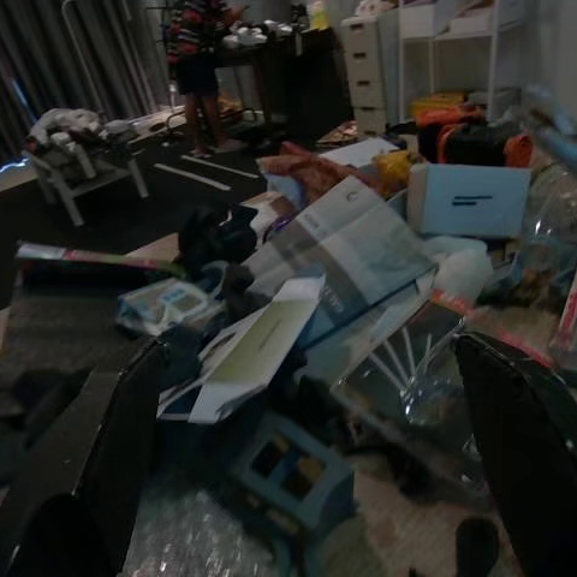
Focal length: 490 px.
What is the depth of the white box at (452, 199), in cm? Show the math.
Real size ≈ 11.4 cm
Edges: (407, 197), (524, 204)
Size in the image = √((524 - 407)² + (204 - 197)²) = 117 px
Depth = focal length · real size / size in the image = 490 · 11.4 / 117 = 47.7 cm
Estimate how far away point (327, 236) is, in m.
0.481
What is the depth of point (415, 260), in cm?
44.5
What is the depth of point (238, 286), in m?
0.458
